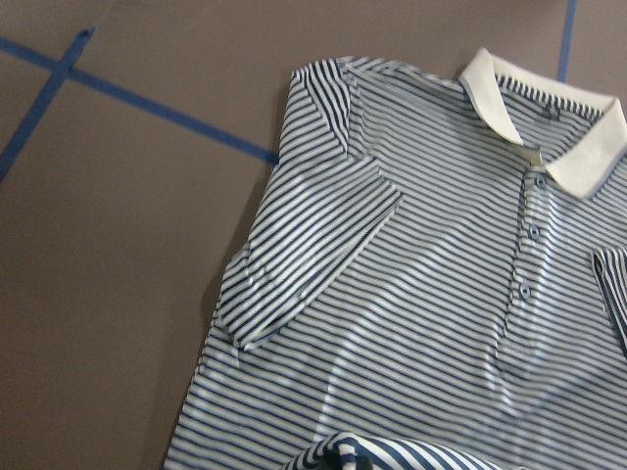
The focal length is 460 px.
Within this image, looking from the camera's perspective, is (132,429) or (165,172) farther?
(165,172)

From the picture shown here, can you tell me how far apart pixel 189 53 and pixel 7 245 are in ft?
0.637

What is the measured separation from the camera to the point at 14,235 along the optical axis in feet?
0.970

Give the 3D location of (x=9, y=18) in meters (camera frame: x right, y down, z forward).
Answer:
(-0.225, -0.162, 0.334)

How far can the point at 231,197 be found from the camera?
33.9 cm

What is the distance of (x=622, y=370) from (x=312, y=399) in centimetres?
26.4

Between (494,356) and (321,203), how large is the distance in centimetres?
17.9

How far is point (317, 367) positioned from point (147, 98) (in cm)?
23.6

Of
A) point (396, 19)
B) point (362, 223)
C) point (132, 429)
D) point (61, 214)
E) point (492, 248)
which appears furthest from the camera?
point (396, 19)

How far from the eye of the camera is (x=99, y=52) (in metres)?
0.344

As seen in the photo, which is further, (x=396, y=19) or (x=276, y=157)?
(x=396, y=19)

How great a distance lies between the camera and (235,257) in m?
0.326

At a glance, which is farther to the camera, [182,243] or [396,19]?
[396,19]

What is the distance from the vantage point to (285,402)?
0.307 m

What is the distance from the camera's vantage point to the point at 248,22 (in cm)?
38.3

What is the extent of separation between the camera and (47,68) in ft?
1.085

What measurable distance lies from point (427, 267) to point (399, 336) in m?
0.060

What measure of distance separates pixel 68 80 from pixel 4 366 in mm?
202

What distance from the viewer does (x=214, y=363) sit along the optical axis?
0.996ft

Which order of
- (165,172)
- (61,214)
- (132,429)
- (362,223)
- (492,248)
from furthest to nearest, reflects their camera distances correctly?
(492,248) → (362,223) → (165,172) → (61,214) → (132,429)

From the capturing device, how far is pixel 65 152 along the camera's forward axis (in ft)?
1.041

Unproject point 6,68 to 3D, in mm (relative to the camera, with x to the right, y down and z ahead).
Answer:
(-220, -121, 323)

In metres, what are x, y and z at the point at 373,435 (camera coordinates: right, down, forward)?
(0.041, 0.137, 0.315)
